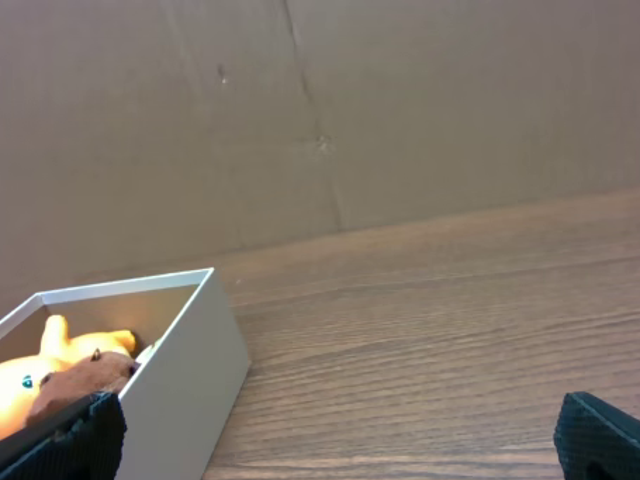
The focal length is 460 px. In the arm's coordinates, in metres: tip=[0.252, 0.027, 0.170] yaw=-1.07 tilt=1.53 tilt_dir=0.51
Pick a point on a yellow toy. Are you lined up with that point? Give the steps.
Yellow toy: at (4, 389)
Going straight down, the gripper lands: below the image
Error right in the image ~ -0.248 m
Error up in the image ~ 0.156 m
Image right, in the arm's axes = (cos(yaw), sin(yaw)) = (cos(-1.07), sin(-1.07)) = (0.480, -0.877)
Image up, in the arm's axes = (-sin(yaw), cos(yaw)) = (0.877, 0.480)
Move = error right * image right + error up * image up = -0.248 * (0.480, -0.877) + 0.156 * (0.877, 0.480) = (0.018, 0.292) m
Target = tip + move = (0.252, 0.027) + (0.018, 0.292) = (0.270, 0.319) m
Distance to move = sqrt(0.018**2 + 0.292**2) = 0.293 m
Lined up (within 0.02 m)? 0.293 >= 0.02, so no
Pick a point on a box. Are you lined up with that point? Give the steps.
Box: at (183, 389)
Going straight down, the gripper lands: below the image
Error right in the image ~ -0.134 m
Error up in the image ~ 0.163 m
Image right, in the arm's axes = (cos(yaw), sin(yaw)) = (cos(-1.07), sin(-1.07)) = (0.480, -0.877)
Image up, in the arm's axes = (-sin(yaw), cos(yaw)) = (0.877, 0.480)
Move = error right * image right + error up * image up = -0.134 * (0.480, -0.877) + 0.163 * (0.877, 0.480) = (0.079, 0.196) m
Target = tip + move = (0.252, 0.027) + (0.079, 0.196) = (0.331, 0.223) m
Distance to move = sqrt(0.079**2 + 0.196**2) = 0.211 m
Lined up (within 0.02 m)? 0.211 >= 0.02, so no
